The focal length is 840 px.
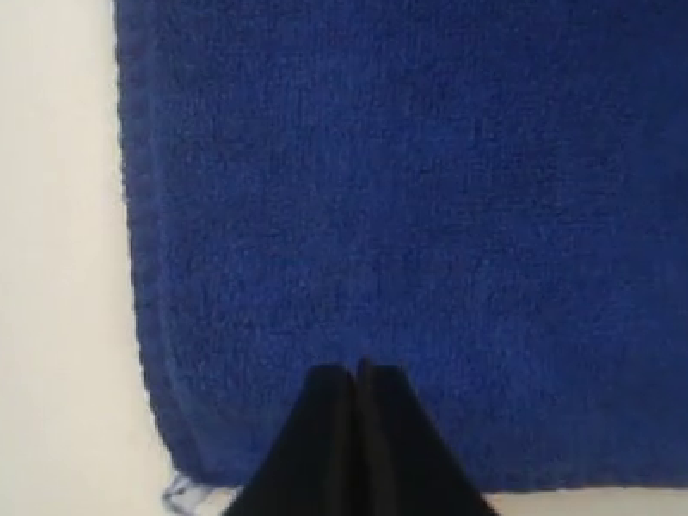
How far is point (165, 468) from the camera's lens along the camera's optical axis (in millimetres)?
166

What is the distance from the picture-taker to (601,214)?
151mm

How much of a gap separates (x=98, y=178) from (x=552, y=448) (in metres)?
0.097

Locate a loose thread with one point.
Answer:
(184, 496)

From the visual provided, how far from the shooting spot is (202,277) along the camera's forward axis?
0.156 metres

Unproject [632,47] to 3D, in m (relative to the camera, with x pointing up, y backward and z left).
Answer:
(0.036, -0.144, -0.049)

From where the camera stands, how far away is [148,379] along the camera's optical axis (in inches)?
6.37

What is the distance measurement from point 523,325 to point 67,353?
8.5 cm

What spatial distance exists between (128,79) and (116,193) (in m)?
0.021

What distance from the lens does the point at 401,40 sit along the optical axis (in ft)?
0.479

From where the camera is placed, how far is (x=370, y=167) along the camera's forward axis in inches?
5.94

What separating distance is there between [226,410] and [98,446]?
2.7cm

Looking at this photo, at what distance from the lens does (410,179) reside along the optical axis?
151 mm

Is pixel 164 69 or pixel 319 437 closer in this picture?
pixel 319 437

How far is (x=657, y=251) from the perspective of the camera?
0.152 metres

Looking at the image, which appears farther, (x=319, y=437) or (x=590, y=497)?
(x=590, y=497)

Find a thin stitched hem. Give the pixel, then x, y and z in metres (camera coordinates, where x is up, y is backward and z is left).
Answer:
(141, 174), at (0.015, -0.154, 0.037)

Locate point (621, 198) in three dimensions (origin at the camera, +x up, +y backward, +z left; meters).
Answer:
(0.011, -0.150, -0.049)
